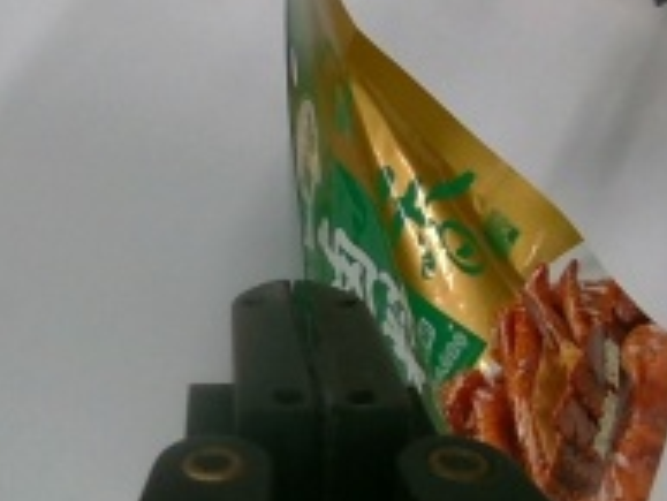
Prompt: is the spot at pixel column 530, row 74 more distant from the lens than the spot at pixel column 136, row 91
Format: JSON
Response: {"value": true}

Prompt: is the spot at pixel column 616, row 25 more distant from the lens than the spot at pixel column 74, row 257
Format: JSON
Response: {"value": true}

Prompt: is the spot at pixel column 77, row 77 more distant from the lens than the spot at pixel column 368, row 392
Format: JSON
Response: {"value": true}

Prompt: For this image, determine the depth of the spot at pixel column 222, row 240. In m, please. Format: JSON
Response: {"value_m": 0.267}

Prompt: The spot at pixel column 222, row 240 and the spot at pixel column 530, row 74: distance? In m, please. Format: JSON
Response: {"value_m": 0.148}

